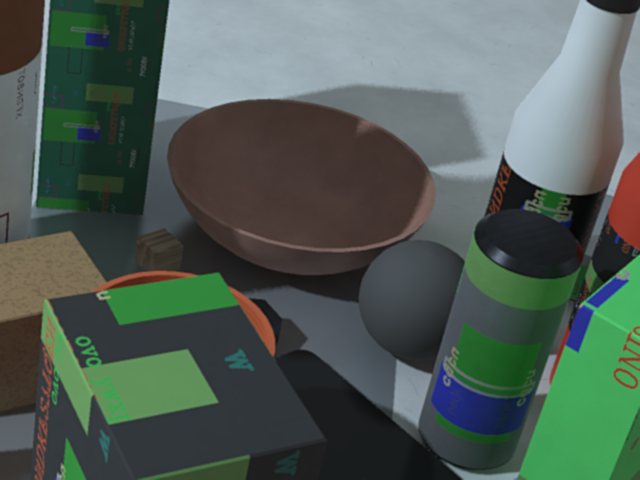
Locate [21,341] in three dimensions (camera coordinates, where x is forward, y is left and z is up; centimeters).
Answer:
(67.5, 14.4, -4.9)

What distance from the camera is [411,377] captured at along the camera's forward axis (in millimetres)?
774

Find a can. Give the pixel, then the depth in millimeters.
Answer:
(498, 337), 667 millimeters

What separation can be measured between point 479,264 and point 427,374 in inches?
5.38

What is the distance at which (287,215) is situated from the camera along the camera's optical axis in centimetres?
87.3

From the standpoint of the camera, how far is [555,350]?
2.678ft

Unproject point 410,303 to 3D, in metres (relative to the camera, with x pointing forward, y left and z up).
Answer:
(0.744, -0.048, -0.034)

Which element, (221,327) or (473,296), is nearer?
(221,327)

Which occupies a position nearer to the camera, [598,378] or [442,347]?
[598,378]

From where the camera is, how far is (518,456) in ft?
2.418

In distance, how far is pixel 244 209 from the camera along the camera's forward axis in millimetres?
870

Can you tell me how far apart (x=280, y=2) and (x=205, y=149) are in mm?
286

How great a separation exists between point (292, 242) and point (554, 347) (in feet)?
0.554

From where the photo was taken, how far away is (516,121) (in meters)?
0.743

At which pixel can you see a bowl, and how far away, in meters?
[299, 184], 0.899 meters

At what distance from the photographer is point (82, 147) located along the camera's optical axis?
32.23 inches

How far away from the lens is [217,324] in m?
0.513

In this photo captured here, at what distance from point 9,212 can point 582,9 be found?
0.308m

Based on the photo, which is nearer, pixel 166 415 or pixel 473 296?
pixel 166 415
